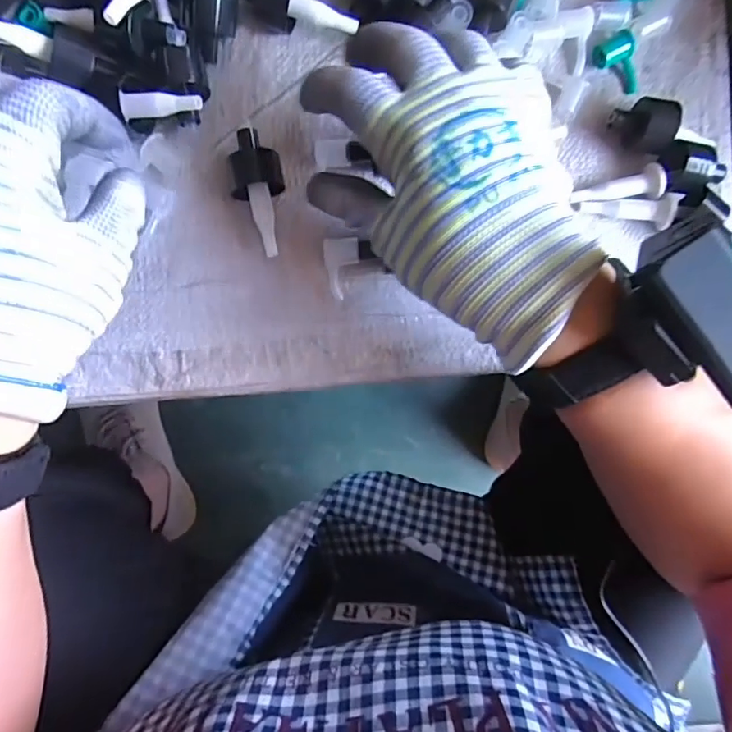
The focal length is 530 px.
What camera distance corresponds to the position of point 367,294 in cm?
32.9

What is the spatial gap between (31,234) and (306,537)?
0.262 meters

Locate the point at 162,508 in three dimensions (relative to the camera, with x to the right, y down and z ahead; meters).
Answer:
(-0.244, 0.170, 0.632)

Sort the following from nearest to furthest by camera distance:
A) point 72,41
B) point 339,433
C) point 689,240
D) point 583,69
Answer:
point 689,240 < point 72,41 < point 583,69 < point 339,433

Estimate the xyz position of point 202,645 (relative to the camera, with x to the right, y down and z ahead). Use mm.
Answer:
(-102, 174, 330)

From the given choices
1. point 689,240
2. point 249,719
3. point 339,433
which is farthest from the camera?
point 339,433

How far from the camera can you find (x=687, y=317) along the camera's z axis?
0.192 metres

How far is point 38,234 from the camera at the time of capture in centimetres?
20.6

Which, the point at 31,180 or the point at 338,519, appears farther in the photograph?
the point at 338,519

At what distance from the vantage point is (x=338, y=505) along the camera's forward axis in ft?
1.369

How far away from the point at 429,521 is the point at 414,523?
0.040 feet

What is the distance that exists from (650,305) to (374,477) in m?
0.265

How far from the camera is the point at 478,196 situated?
0.213m

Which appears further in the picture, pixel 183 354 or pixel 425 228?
pixel 183 354

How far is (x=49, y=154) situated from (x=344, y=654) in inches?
9.43

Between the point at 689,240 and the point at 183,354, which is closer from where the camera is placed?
the point at 689,240

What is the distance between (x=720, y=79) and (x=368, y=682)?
1.354ft

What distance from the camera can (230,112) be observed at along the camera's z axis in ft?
1.023

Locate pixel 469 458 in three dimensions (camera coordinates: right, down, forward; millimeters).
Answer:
(149, 132, 756)

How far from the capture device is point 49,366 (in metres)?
0.214

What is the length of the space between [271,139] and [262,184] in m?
0.037

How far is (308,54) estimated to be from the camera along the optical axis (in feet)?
1.040

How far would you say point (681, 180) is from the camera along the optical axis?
1.058 ft
